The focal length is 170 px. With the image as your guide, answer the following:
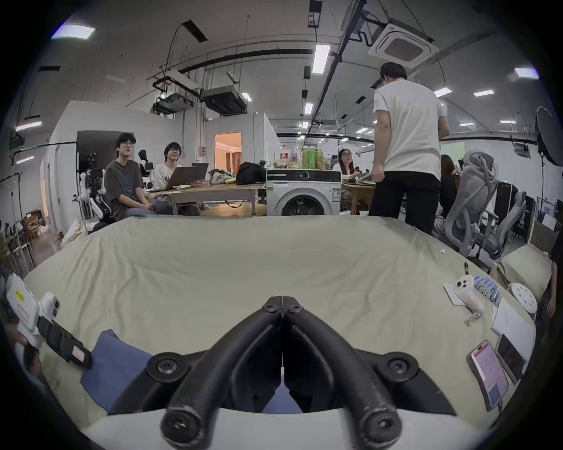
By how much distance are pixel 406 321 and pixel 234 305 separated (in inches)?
13.53

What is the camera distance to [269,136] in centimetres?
617.1

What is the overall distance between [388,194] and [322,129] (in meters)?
7.756

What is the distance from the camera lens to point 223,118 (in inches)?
205.18

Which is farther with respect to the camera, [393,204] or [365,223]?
[393,204]

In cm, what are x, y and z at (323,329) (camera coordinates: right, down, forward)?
(2.0, 4.9, 6.6)

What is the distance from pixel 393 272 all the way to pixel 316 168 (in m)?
0.988

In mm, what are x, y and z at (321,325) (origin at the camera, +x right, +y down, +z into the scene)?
(19, 48, 69)

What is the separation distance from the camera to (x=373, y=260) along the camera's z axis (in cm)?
44.9

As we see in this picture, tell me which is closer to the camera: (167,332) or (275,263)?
(167,332)

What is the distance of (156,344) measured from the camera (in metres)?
0.180

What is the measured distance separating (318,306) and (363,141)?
29.099 ft

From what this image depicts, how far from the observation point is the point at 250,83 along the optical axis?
5086 millimetres

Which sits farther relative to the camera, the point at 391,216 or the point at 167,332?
the point at 391,216

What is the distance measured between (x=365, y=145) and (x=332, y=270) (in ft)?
29.000

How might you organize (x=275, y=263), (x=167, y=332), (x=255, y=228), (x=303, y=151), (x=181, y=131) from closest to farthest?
(x=167, y=332)
(x=275, y=263)
(x=255, y=228)
(x=303, y=151)
(x=181, y=131)

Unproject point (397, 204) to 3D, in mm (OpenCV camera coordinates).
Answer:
(775, -142, 940)

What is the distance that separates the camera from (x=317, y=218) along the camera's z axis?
0.915 meters

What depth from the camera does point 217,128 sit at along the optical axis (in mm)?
5315

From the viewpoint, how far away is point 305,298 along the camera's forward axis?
32.4 cm

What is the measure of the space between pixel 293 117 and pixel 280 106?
80.8cm

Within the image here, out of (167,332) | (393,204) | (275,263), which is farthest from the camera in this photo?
(393,204)

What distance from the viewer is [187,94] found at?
3.946m
